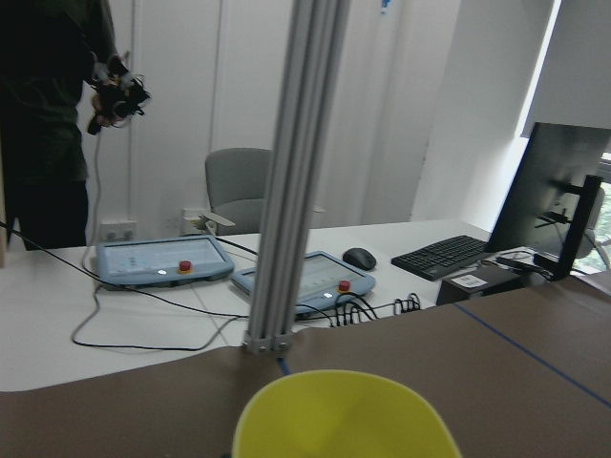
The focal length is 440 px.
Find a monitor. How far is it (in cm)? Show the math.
Location: (546, 210)
Endpoints: (532, 248), (581, 126)
Size in pixels = √((581 - 532)² + (248 - 126)²) = 131 px
Physical size ≈ 33.7 cm
Distance = focal length · physical size / size in pixels = 440 · 33.7 / 131 = 113.2 cm
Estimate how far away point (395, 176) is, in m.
2.555
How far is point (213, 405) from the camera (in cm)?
52.5
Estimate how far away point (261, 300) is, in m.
0.598
